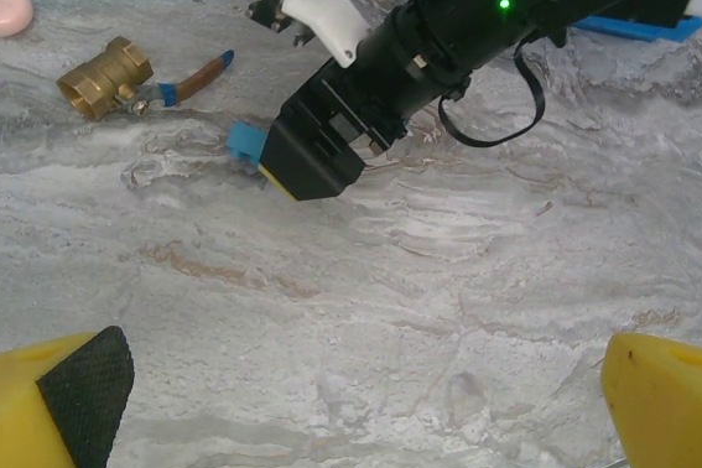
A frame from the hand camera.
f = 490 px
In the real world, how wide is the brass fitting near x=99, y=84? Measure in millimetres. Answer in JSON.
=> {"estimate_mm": 38}
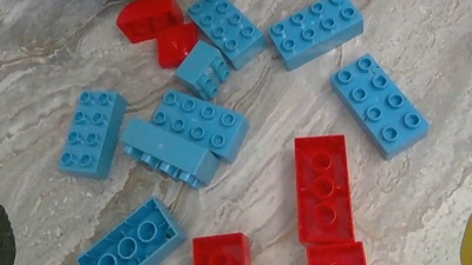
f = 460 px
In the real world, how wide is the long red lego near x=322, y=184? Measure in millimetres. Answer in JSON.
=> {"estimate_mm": 32}
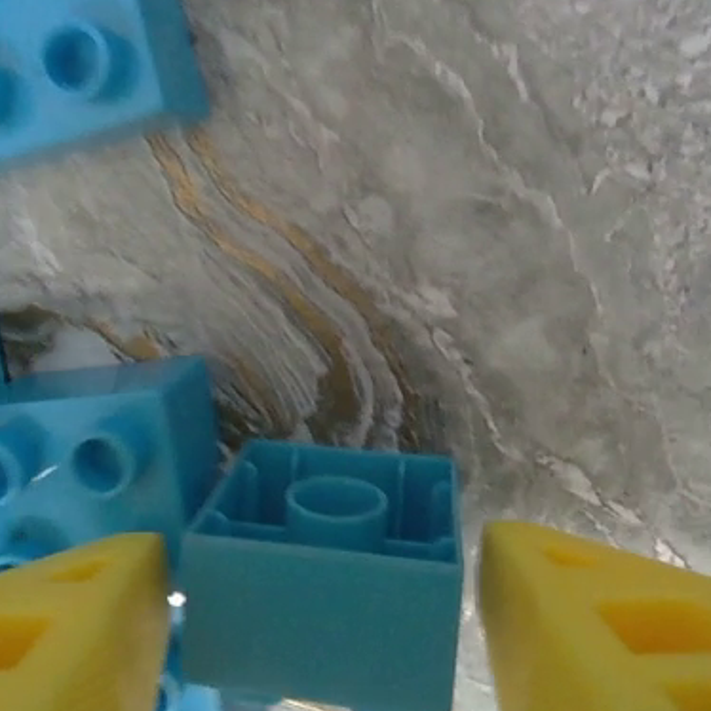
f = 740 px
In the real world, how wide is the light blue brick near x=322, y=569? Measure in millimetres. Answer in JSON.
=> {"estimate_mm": 31}
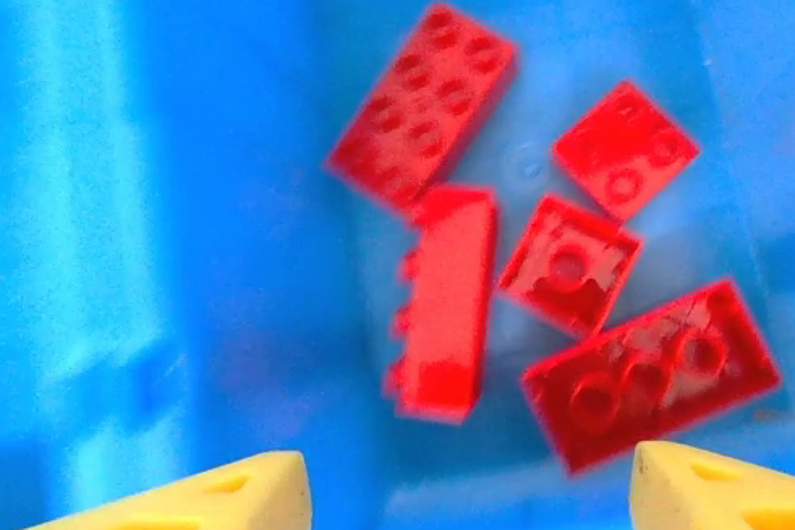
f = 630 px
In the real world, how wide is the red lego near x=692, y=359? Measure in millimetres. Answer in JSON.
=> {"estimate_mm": 33}
